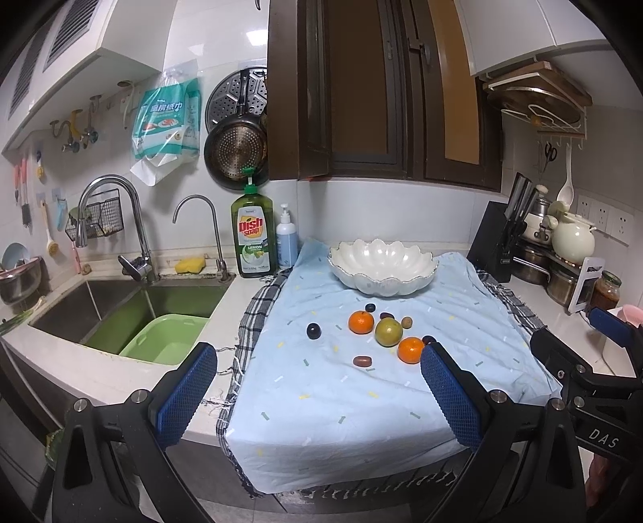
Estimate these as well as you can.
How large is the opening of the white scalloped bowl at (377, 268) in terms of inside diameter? ~26.6cm
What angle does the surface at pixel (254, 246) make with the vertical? ~1 degree
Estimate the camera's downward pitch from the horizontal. ~21 degrees
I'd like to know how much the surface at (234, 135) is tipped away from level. ~90 degrees
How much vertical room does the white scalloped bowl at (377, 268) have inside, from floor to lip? ~6.0cm
